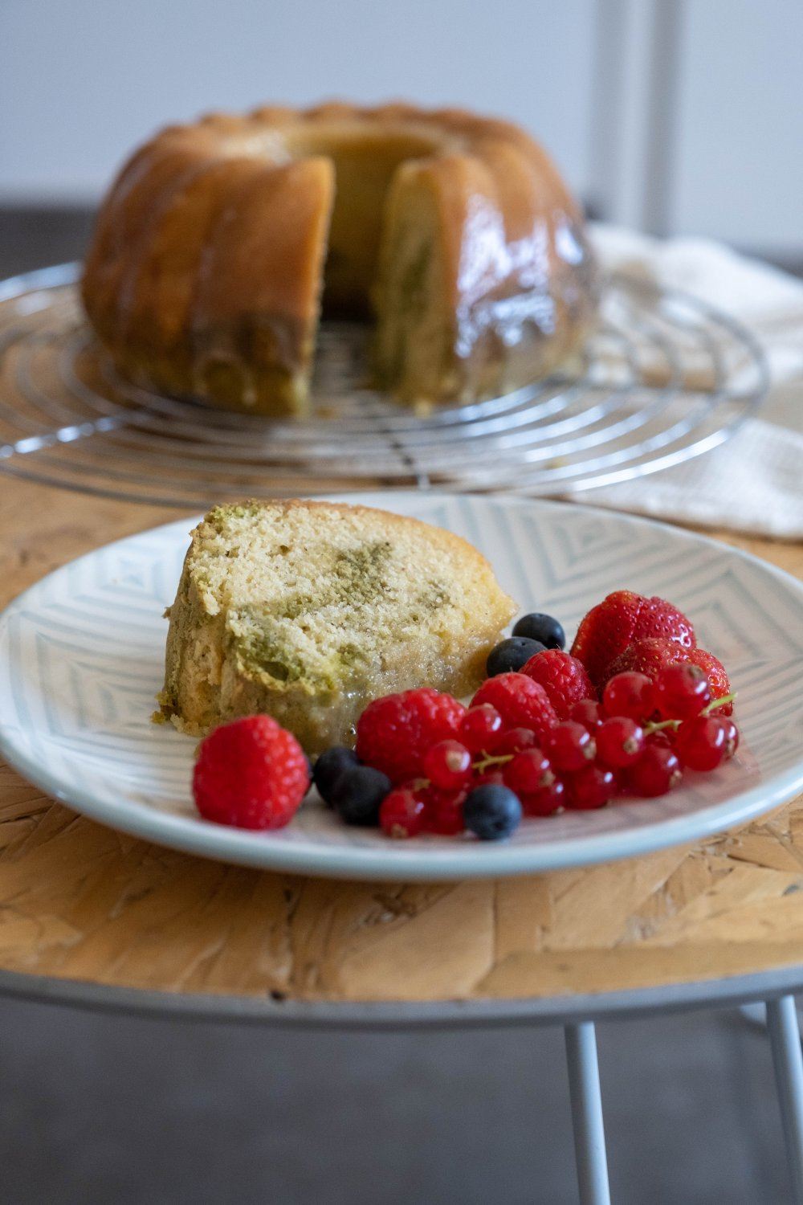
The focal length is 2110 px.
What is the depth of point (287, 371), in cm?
77.6
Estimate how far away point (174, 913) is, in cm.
47.5
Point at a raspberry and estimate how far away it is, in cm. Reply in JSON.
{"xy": [626, 629], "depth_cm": 52.5}
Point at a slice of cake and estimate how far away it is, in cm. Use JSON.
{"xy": [323, 617], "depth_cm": 52.6}
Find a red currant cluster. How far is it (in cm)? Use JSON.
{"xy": [572, 753], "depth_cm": 47.3}
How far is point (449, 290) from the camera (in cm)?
77.8
